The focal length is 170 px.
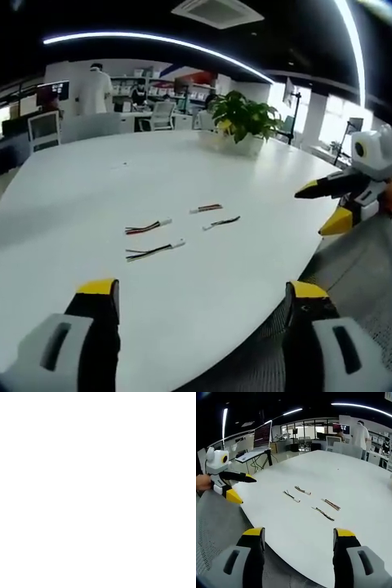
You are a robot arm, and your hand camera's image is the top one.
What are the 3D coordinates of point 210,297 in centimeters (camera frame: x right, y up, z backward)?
(1.9, -13.6, -20.2)

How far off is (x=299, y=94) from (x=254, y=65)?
4.180 metres

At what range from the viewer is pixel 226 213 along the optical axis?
0.381 meters

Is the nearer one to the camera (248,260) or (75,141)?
(248,260)

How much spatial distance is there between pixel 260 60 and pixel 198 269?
6.012m

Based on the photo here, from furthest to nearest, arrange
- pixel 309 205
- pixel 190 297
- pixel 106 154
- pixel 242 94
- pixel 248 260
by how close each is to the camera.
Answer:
pixel 242 94
pixel 106 154
pixel 309 205
pixel 248 260
pixel 190 297

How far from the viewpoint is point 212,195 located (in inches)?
17.54

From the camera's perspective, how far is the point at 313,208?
45.5 cm

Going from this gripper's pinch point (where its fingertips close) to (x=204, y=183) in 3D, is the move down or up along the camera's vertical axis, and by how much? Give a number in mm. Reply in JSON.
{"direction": "up", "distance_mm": 93}

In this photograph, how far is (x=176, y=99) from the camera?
5.215 metres

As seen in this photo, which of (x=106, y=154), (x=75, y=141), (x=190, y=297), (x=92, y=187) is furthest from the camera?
(x=75, y=141)

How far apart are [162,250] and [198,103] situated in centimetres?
636.0

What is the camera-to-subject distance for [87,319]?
5.2 centimetres

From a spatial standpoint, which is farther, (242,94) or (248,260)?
(242,94)

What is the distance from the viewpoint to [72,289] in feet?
0.558

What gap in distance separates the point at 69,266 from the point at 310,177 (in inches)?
38.55

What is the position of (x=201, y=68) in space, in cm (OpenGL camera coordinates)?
(15.0, 490.0, -524.8)

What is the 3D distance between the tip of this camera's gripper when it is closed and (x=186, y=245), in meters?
0.164

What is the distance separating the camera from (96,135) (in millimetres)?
988

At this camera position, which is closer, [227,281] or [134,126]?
[227,281]

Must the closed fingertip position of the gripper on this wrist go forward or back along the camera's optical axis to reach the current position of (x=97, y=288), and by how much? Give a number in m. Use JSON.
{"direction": "back", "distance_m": 0.043}

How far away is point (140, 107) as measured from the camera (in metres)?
3.887

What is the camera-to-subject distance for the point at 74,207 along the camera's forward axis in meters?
0.326

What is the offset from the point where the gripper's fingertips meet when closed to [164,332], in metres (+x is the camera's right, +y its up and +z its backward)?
(-0.044, -0.102, -0.030)

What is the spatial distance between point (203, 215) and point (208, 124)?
144.1 centimetres

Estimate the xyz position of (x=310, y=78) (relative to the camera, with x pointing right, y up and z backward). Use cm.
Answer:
(342.9, 374.1, -348.6)

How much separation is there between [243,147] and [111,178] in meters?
0.617
